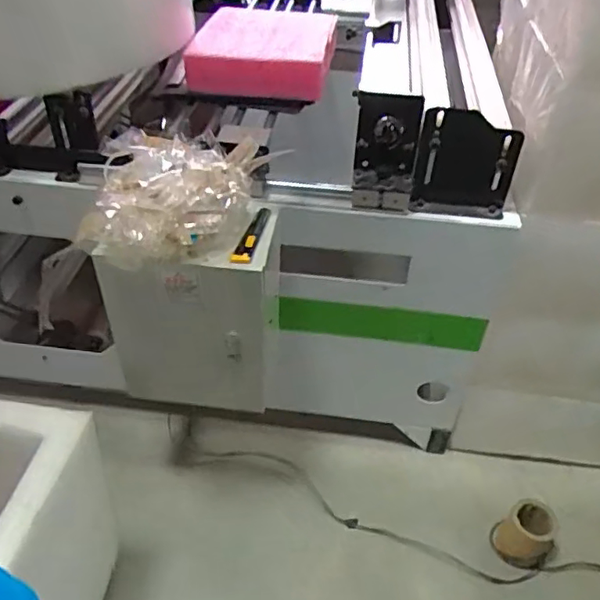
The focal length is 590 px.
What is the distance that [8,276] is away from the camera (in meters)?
1.444

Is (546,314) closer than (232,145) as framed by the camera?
No

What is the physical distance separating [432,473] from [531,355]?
1.383 feet

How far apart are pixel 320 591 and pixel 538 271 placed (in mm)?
852

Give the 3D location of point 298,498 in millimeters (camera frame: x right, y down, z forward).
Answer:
(-4, 497, 1485)

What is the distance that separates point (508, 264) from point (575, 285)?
0.486 feet

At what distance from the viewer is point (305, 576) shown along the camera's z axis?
136.9cm

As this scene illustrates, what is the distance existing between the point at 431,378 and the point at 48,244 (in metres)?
0.947

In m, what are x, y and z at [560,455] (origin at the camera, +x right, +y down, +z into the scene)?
(0.676, 0.404, 1.547)

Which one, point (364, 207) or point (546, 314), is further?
point (546, 314)

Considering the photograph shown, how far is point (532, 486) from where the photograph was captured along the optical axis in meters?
1.507

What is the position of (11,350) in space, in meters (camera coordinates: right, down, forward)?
(-0.755, 0.131, 1.547)

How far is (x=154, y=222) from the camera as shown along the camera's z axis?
916 mm

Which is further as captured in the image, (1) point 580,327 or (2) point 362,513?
(2) point 362,513

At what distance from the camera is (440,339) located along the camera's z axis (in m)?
1.327

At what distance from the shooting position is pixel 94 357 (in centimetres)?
154.8

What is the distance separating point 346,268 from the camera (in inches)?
49.00

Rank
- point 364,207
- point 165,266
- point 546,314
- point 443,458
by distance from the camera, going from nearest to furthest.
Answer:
1. point 165,266
2. point 364,207
3. point 546,314
4. point 443,458

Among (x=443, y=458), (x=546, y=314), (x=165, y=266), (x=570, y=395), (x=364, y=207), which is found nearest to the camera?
(x=165, y=266)

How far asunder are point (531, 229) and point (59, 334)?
3.917 feet

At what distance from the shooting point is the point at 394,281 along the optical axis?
48.87 inches

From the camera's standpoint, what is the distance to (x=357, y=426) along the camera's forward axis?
1.666 metres

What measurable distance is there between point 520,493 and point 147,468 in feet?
3.055
